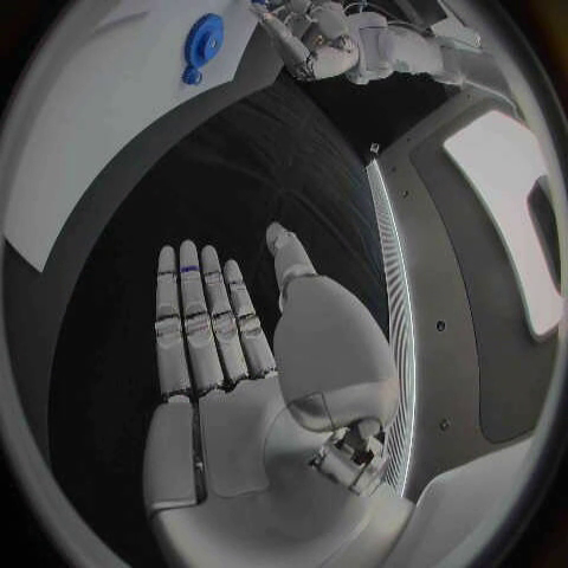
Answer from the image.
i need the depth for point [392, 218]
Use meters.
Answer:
1.702 meters
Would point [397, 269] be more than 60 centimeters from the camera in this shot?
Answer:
yes
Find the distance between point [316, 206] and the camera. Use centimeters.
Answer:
109.7 centimeters
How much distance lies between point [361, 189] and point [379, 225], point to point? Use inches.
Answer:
18.1 inches
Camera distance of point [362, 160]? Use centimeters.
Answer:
247.6 centimeters
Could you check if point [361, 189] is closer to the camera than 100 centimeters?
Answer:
no
